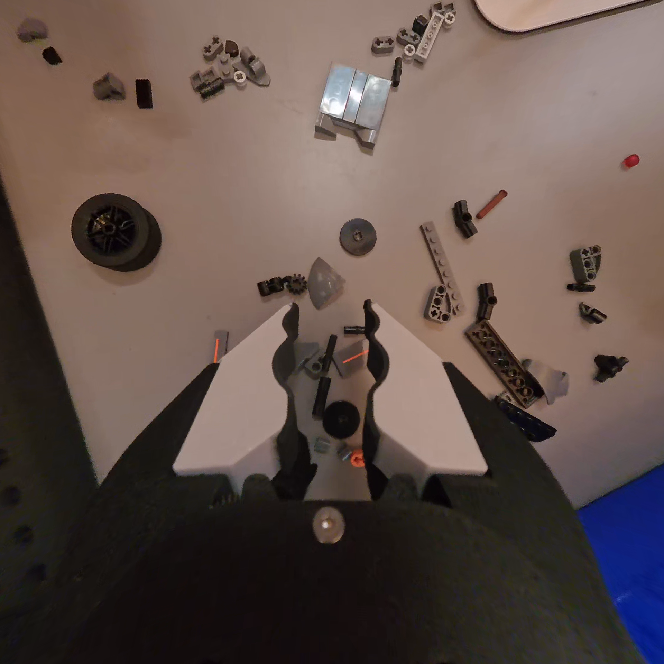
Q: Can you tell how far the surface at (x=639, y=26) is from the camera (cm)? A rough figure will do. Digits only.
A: 20
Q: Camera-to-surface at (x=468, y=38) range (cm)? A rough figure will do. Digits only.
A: 19
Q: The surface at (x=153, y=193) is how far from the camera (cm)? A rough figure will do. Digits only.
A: 18
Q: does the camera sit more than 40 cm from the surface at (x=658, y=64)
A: No
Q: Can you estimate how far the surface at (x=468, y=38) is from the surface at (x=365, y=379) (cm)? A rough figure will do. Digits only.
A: 24
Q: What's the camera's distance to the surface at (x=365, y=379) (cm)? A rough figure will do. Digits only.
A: 18
